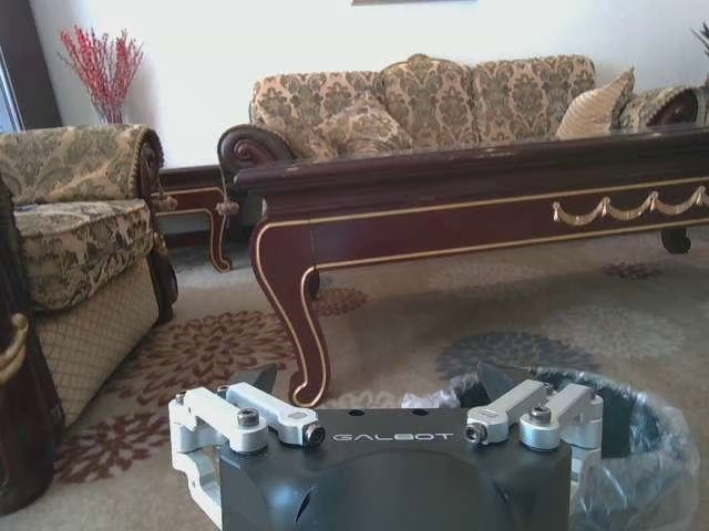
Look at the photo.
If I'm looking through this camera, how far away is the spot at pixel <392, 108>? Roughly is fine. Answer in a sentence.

From the lens, the spot at pixel <392, 108> is about 2.5 m away.

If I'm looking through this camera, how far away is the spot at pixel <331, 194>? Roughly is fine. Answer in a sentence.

From the lens, the spot at pixel <331, 194> is about 0.8 m away.

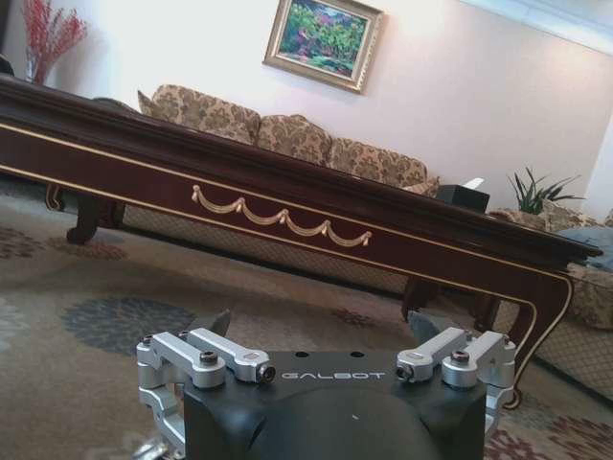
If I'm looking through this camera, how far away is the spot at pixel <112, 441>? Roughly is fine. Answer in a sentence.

From the lens, the spot at pixel <112, 441> is about 0.6 m away.

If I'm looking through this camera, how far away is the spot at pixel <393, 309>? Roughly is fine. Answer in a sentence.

From the lens, the spot at pixel <393, 309> is about 1.9 m away.

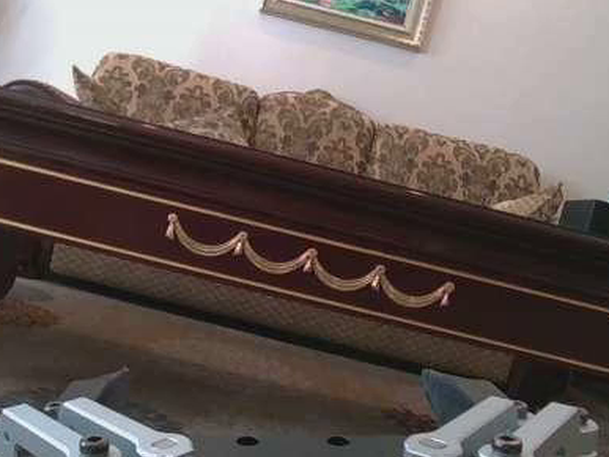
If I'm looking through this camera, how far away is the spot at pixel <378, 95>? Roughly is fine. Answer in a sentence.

From the lens, the spot at pixel <378, 95> is about 3.1 m away.

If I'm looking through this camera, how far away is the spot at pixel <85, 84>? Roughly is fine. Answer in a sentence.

From the lens, the spot at pixel <85, 84> is about 2.2 m away.

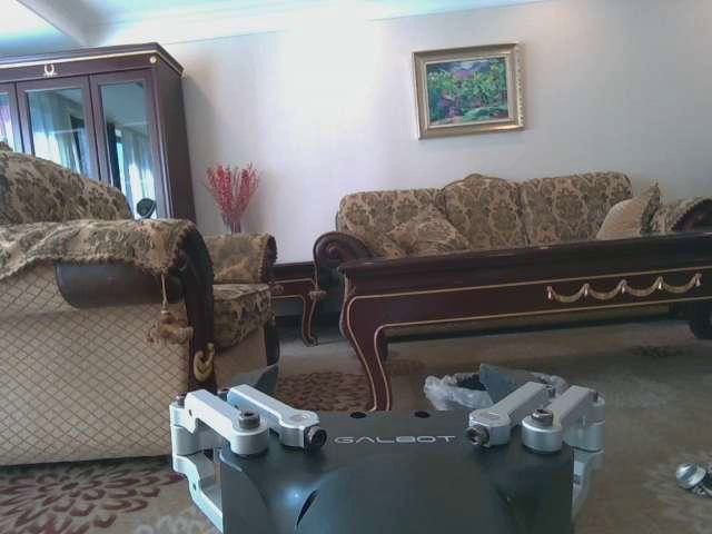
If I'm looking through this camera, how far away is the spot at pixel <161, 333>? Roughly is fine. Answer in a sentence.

From the lens, the spot at pixel <161, 333> is about 1.0 m away.

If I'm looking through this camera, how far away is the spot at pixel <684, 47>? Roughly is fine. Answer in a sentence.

From the lens, the spot at pixel <684, 47> is about 3.2 m away.

